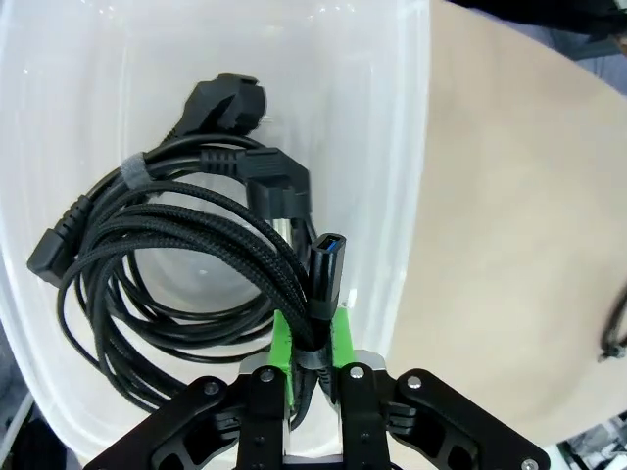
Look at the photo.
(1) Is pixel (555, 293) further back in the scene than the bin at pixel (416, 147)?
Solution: Yes
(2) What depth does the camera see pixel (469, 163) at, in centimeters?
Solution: 27.4 centimeters.
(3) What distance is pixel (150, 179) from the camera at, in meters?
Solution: Around 0.167 meters.
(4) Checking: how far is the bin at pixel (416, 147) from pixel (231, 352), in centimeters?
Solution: Somewhere around 21.7 centimeters.
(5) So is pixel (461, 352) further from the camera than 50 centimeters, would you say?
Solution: No
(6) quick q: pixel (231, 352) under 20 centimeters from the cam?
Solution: No
